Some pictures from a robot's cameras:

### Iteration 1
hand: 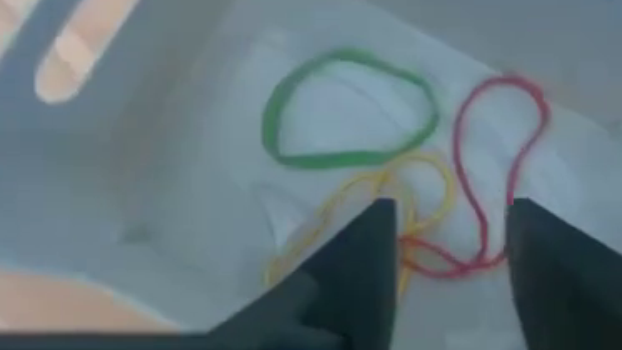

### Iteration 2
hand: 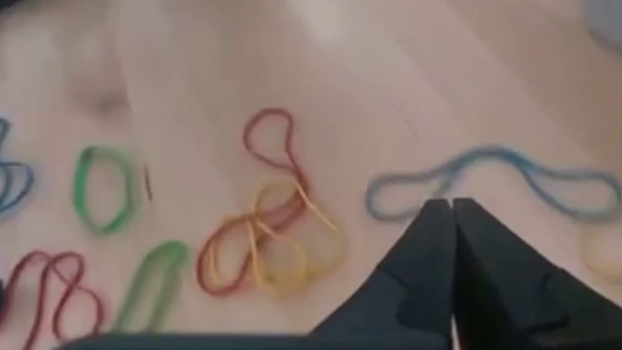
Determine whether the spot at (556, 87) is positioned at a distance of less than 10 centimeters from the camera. Nope
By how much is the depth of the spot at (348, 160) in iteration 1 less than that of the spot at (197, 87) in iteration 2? 19.9 centimeters
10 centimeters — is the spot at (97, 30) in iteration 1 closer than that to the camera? Nope
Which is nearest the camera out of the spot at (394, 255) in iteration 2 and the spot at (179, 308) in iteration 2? The spot at (394, 255) in iteration 2
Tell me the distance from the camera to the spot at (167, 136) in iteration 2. 39.1 centimeters
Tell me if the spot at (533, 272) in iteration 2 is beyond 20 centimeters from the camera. Nope
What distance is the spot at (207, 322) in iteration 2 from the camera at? 30.7 centimeters
